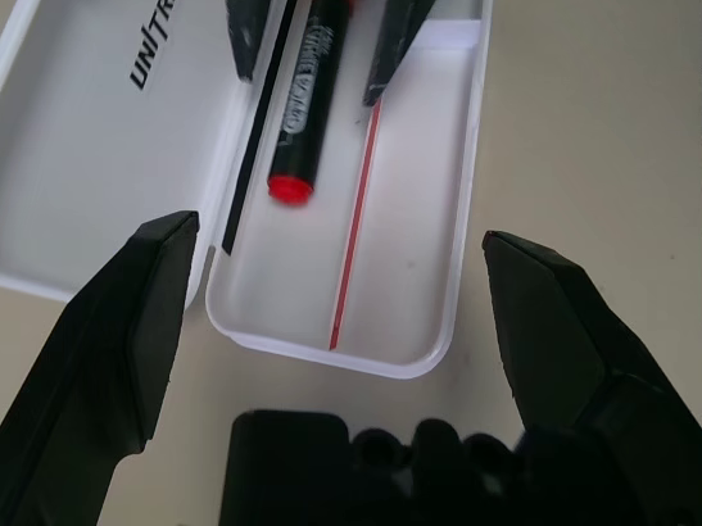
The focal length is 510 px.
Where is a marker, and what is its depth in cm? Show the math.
Position in the image: (295, 166)
Opposite edges: (295, 68), (336, 77)
Size in the image = √((336 − 295)² + (77 − 68)²) = 42 px
Physical size ≈ 1.7 cm
Distance = focal length × physical size ÷ size in the image = 510 × 1.7 ÷ 42 = 20.6 cm
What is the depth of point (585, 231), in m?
0.171
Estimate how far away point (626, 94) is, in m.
0.183
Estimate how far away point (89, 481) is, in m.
0.077
